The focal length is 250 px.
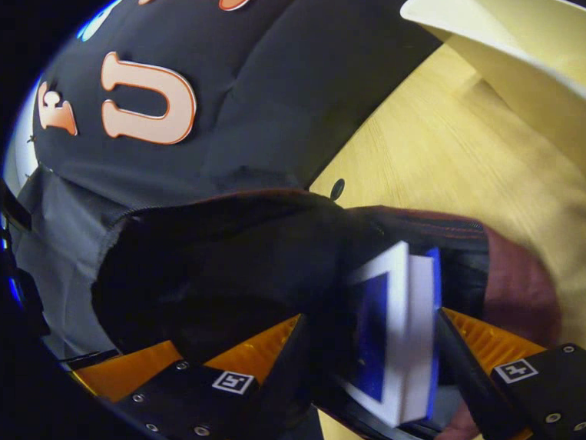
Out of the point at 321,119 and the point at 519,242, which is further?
the point at 321,119

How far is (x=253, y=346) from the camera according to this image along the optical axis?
10.9cm

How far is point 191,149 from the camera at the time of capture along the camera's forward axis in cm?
56.7

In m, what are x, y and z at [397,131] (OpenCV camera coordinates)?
(0.183, -0.187, 0.399)

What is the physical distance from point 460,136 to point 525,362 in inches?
12.49

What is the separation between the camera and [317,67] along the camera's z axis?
38.9 centimetres

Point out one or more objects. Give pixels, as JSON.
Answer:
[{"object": "bookshelf", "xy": [559, 62]}]

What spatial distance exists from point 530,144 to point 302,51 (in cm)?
40.2

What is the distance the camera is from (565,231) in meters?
0.11

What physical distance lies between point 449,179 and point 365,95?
12.63 inches

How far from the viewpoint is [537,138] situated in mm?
147

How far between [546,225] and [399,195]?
225 millimetres

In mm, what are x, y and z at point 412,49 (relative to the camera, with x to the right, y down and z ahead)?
(208, -394, 344)

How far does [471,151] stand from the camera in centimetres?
23.4

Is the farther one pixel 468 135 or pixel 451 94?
pixel 451 94

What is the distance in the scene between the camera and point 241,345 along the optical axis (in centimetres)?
11.0

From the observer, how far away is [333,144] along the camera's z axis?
588 mm

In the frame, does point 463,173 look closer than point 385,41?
Yes
